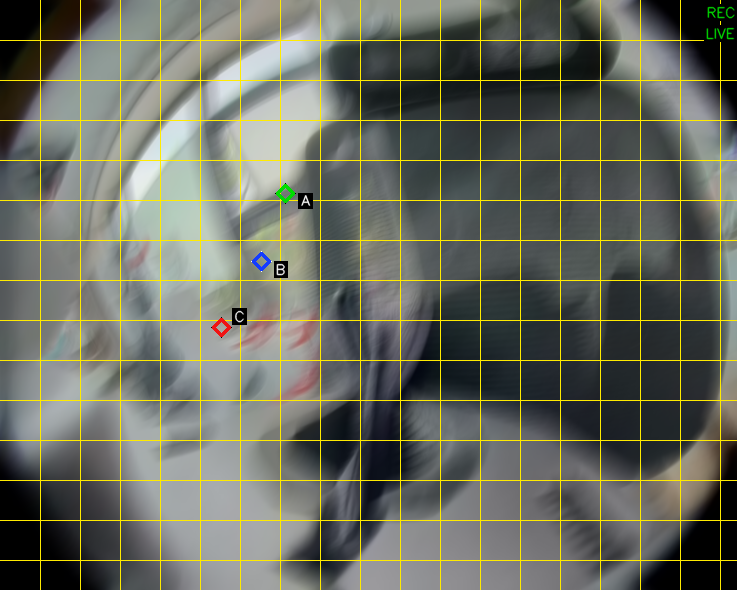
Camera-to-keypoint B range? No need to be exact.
1.12 m from the camera.
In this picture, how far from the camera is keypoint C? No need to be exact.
0.86 m.
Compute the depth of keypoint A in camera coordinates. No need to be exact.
0.86 m.
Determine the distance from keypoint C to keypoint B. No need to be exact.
I'd say 0.53 m.
